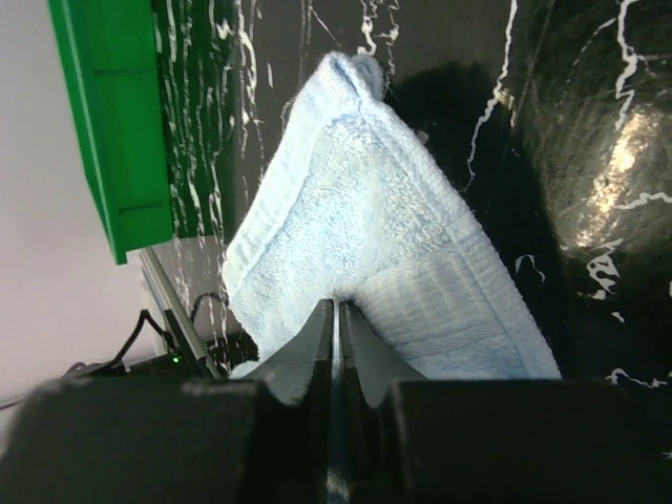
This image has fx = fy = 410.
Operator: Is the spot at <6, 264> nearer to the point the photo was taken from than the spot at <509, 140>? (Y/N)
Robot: N
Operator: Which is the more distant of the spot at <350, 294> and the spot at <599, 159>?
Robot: spot at <350, 294>
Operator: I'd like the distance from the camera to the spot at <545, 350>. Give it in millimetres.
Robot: 98
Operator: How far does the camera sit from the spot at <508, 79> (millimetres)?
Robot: 95
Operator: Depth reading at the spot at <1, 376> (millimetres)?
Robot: 699
